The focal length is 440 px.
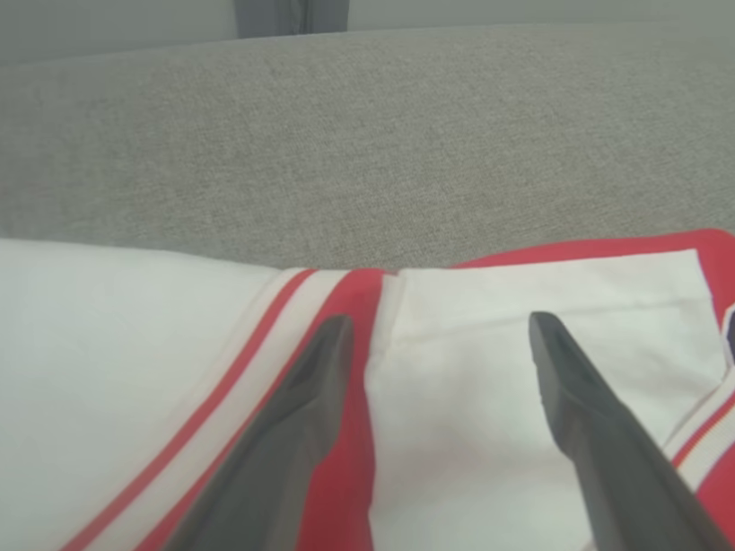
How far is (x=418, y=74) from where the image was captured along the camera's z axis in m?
0.233

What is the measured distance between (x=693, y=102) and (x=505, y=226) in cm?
18.0

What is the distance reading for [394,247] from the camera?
0.573 feet

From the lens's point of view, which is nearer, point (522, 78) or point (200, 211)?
point (200, 211)

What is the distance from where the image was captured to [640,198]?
216 millimetres

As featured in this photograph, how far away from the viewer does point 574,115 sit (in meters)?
0.240

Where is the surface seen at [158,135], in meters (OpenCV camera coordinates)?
(-0.078, -0.053, 0.185)

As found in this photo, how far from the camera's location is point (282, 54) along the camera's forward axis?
224mm

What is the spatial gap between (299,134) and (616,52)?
21.2cm

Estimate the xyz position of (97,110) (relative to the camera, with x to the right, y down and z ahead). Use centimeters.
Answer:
(-10.1, -6.2, 18.7)

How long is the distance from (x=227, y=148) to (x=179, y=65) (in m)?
0.052

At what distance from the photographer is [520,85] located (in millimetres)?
244

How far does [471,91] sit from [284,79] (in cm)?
9.5

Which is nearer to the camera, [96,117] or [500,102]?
[96,117]

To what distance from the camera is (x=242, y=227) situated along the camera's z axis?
0.169 metres

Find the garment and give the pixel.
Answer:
(503,337)

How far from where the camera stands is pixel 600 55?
0.861ft

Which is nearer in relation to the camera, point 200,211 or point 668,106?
point 200,211
